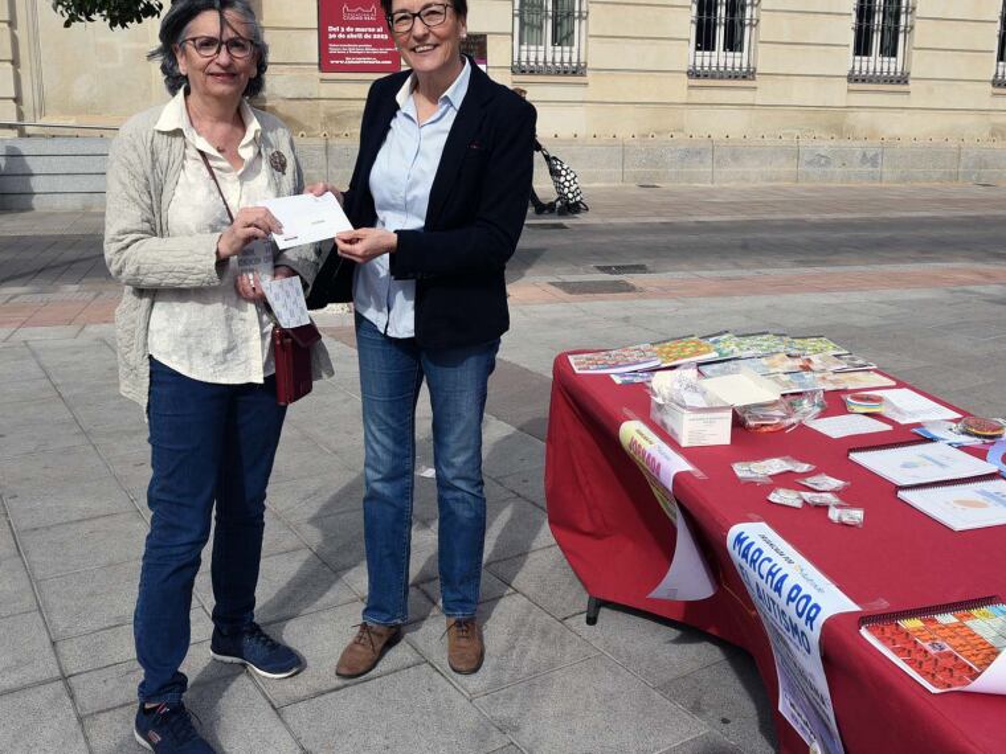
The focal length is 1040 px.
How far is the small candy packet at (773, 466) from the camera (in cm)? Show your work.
Opposite edges: (733, 470), (809, 463)
Physical size ≈ 19.0 cm
Size in the image = √((809 - 733)² + (470 - 463)²) = 76 px
Distance = focal length · physical size / size in the image = 1040 · 19.0 / 76 = 260.0 cm
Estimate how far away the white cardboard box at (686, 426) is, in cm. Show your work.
Opposite edges: (650, 416), (731, 425)
Physical size ≈ 21.9 cm
Size in the image = √((731 - 650)² + (425 - 416)²) = 81 px
Distance = focal length · physical size / size in the image = 1040 · 21.9 / 81 = 281.2 cm
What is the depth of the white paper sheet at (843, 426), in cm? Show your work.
Opposite edges: (805, 423), (891, 430)
Physical size ≈ 24.7 cm
Size in the image = √((891 - 805)² + (430 - 423)²) = 86 px
Distance = focal length · physical size / size in the image = 1040 · 24.7 / 86 = 298.7 cm
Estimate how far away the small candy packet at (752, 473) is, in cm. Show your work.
Opposite edges: (732, 469), (778, 466)
Physical size ≈ 11.3 cm
Size in the image = √((778 - 732)² + (469 - 466)²) = 46 px
Distance = focal length · physical size / size in the image = 1040 · 11.3 / 46 = 255.5 cm
